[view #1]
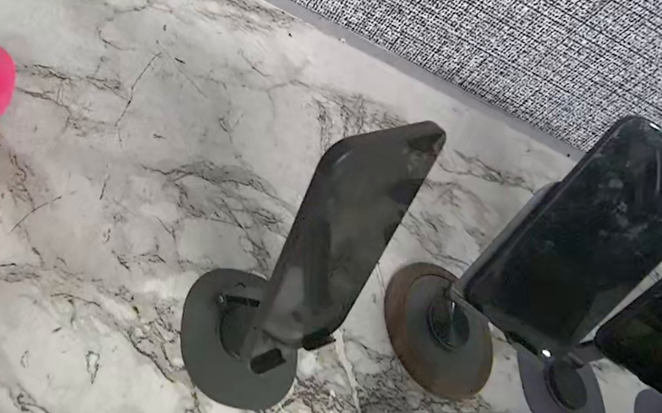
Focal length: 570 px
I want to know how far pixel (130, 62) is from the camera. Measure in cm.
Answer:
41.3
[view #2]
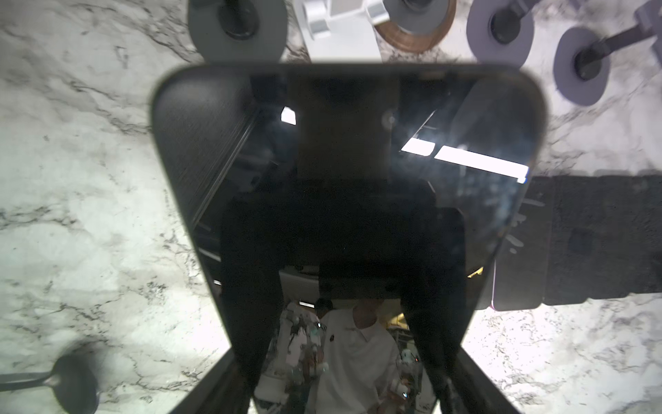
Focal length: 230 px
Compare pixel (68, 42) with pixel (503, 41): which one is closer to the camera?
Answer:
pixel (68, 42)
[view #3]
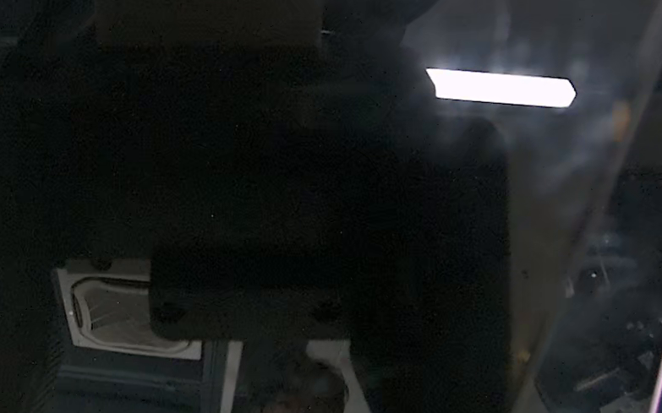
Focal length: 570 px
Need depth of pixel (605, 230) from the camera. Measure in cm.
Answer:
13.8
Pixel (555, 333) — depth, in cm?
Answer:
14.8
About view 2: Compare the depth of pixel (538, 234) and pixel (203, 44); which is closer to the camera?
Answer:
pixel (203, 44)
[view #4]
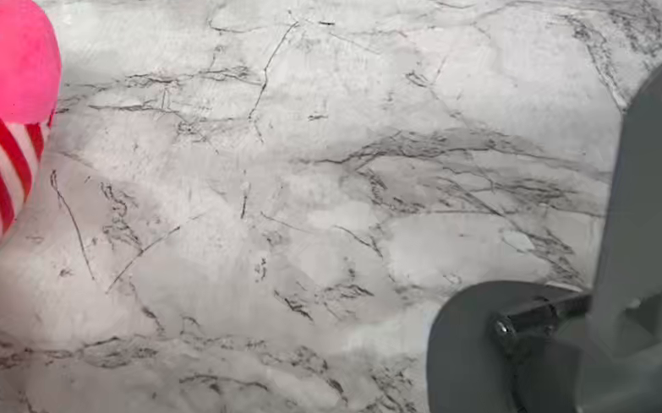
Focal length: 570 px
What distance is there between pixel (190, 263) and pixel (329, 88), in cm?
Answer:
11.7
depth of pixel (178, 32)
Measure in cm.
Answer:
30.8
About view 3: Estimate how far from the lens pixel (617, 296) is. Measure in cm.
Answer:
14.8
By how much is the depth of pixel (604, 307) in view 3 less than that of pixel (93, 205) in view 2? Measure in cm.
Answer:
4.3
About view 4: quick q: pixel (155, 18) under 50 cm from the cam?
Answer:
Yes
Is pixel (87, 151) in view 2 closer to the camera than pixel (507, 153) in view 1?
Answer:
Yes
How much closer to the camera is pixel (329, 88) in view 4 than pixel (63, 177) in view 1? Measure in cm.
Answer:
5.9
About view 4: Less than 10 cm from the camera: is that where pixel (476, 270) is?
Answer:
No
